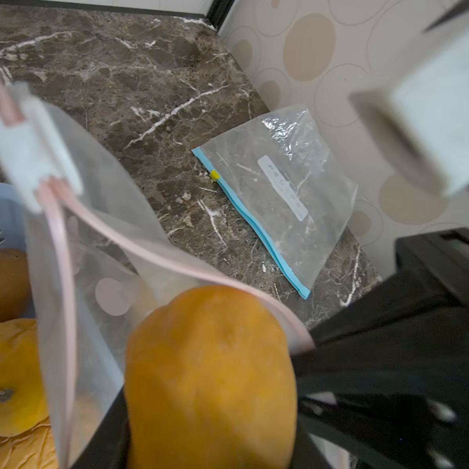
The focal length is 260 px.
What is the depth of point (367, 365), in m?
0.084
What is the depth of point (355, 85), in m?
0.492
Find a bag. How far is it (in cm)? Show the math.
Location: (272, 165)
Opposite edges: (244, 123), (335, 244)
Apparent size = sqrt((335 - 244)^2 + (244 - 123)^2) = 151 px
Physical size: about 26.3 cm
Depth = focal length * physical size / apparent size = 260 * 26.3 / 151 = 45.3 cm
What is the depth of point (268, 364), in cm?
6.7
